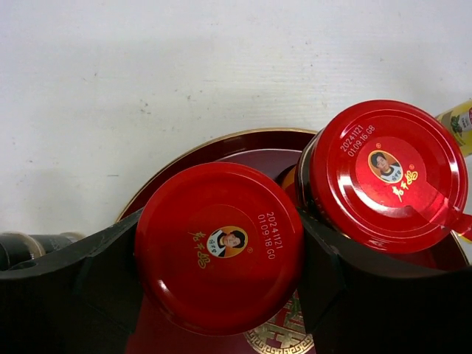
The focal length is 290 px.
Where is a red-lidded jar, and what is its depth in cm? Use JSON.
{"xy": [218, 245], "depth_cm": 10.0}
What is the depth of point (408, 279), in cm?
4.2
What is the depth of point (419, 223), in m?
0.115
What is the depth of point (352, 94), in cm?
27.6
